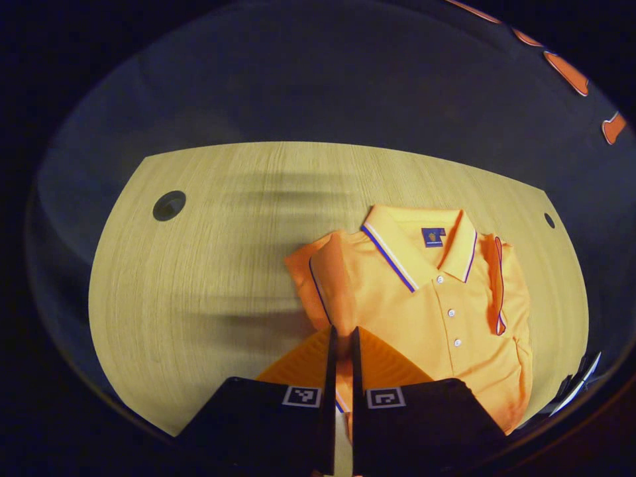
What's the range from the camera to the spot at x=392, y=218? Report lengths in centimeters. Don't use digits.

twenty-five centimetres

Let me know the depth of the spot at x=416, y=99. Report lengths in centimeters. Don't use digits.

twenty-three centimetres

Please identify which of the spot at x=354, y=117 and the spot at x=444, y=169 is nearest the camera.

the spot at x=354, y=117

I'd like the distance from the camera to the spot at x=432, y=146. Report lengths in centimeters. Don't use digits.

thirty-two centimetres

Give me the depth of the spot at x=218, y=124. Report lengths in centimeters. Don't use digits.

twenty-eight centimetres

